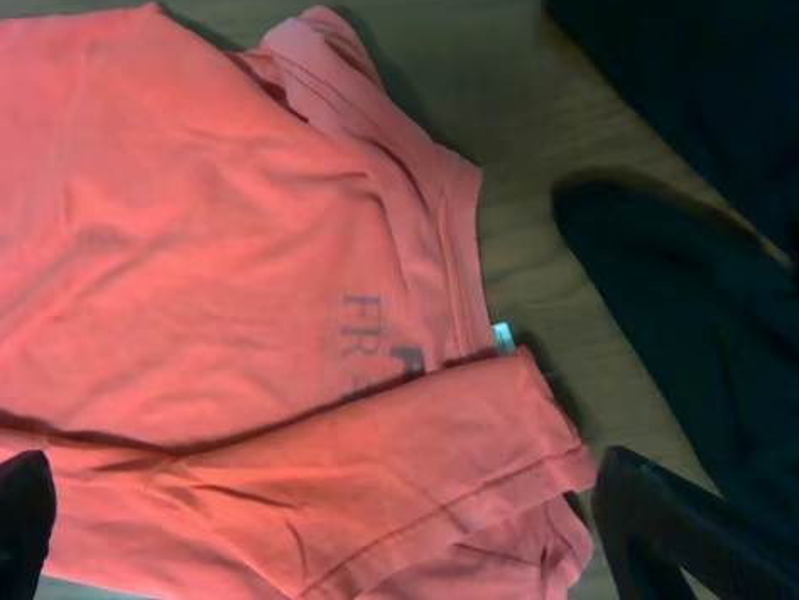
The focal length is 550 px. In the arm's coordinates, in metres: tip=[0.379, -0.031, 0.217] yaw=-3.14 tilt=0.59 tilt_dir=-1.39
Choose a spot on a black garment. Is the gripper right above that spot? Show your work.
Black garment: pixel (750, 352)
Going straight down, the gripper lands at: (367, 414)
Gap right in the picture ≈ 0.196 m
Gap up in the picture ≈ 0.035 m
Picture right, in the arm's axes = (cos(yaw), sin(yaw)) = (cos(-3.14), sin(-3.14)) = (-1.000, -0.002)
Picture up, in the arm's axes = (-sin(yaw), cos(yaw)) = (0.002, -1.000)
Move = gap right × picture right + gap up × picture up = 0.196 × (-1.000, -0.002) + 0.035 × (0.002, -1.000) = (-0.196, -0.035) m
New position = tip + move = (0.379, -0.031) + (-0.196, -0.035) = (0.183, -0.066) m
Distance to move = √((-0.196)² + (-0.035)²) = 0.199 m
Lined up (within 0.02 m)? 0.199 ≥ 0.02, so no
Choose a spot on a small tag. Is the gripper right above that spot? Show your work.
Small tag: pixel (502, 332)
Going straight down, the gripper lands at: (367, 414)
Gap right in the picture ≈ 0.078 m
Gap up in the picture ≈ 0.048 m
Picture right, in the arm's axes = (cos(yaw), sin(yaw)) = (cos(-3.14), sin(-3.14)) = (-1.000, -0.002)
Picture up, in the arm's axes = (-sin(yaw), cos(yaw)) = (0.002, -1.000)
Move = gap right × picture right + gap up × picture up = 0.078 × (-1.000, -0.002) + 0.048 × (0.002, -1.000) = (-0.078, -0.048) m
New position = tip + move = (0.379, -0.031) + (-0.078, -0.048) = (0.301, -0.079) m
Distance to move = √((-0.078)² + (-0.048)²) = 0.092 m
Lined up (within 0.02 m)? 0.092 ≥ 0.02, so no
